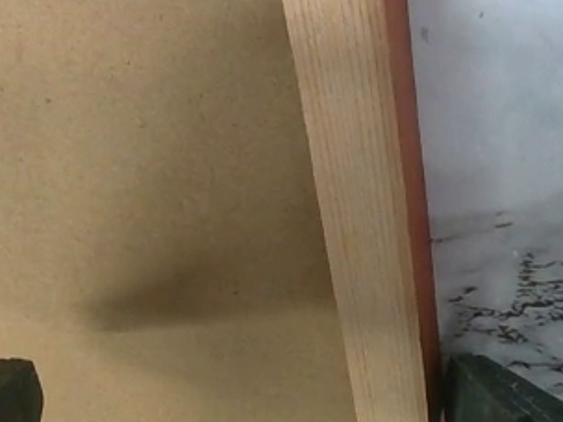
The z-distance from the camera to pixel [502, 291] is 14 cm.
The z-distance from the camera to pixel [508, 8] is 11 cm.
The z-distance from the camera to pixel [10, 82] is 14 cm.
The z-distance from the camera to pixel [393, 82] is 11 cm.
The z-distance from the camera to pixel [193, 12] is 13 cm.
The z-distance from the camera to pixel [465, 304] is 14 cm.
